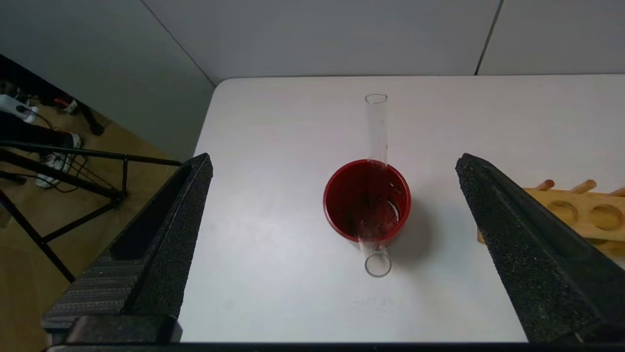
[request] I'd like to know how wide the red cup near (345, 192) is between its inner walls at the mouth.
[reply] 0.076 m
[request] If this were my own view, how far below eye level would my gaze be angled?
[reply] 64 degrees
